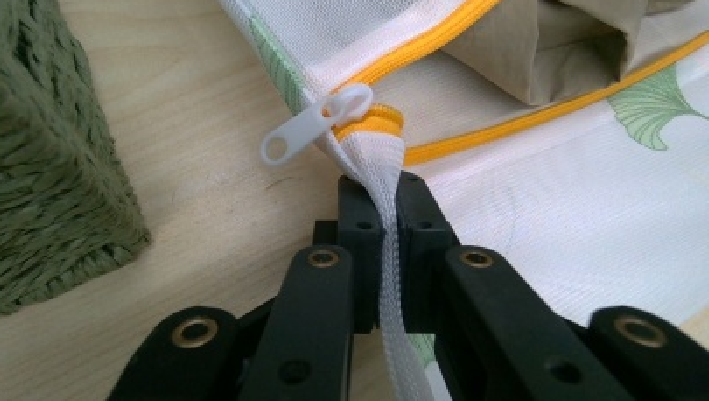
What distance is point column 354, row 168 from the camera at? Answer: 9.4 cm
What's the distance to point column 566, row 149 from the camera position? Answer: 14.4 cm
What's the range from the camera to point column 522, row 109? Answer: 14.8 cm
